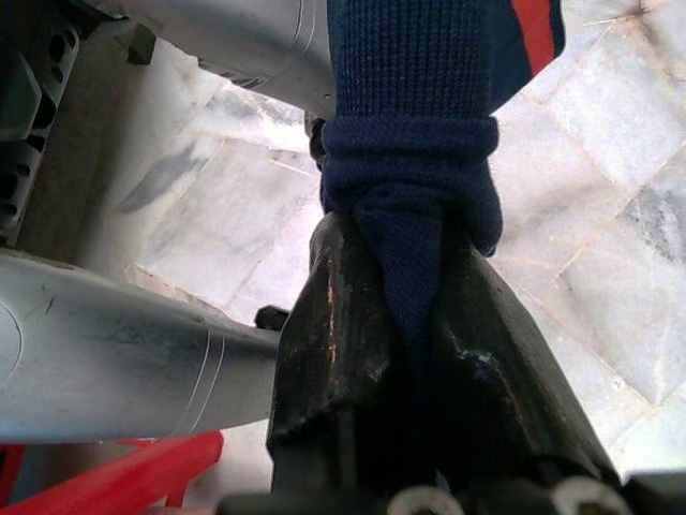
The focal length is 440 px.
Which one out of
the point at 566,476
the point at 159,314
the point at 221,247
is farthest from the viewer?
the point at 221,247

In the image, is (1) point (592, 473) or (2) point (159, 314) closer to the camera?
(1) point (592, 473)

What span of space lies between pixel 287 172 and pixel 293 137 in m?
0.073

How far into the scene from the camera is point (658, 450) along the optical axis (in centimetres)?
65.9

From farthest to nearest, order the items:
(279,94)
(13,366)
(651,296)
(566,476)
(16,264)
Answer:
1. (651,296)
2. (279,94)
3. (16,264)
4. (13,366)
5. (566,476)

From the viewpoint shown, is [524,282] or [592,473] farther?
[524,282]

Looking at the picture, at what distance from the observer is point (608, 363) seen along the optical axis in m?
0.695

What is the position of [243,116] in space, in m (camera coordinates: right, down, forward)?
(-0.205, -0.284, 0.897)

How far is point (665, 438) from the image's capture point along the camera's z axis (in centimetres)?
66.0

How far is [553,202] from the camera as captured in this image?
2.487 ft

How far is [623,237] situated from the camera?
727 millimetres

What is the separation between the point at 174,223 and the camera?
2.885 feet

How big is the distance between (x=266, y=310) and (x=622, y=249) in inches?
24.25

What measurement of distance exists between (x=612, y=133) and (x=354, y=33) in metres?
0.862

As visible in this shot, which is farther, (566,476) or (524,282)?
(524,282)

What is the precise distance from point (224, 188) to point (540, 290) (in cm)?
62.6

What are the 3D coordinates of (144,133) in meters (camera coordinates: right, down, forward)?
(-0.431, -0.260, 0.934)

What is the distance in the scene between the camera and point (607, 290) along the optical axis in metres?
0.716

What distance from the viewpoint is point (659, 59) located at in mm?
772

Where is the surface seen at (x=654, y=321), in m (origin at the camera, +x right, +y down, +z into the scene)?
(0.507, 0.111, 0.694)

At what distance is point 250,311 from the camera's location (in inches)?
32.04

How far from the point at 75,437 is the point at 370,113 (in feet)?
0.812

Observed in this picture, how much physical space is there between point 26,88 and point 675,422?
0.879m
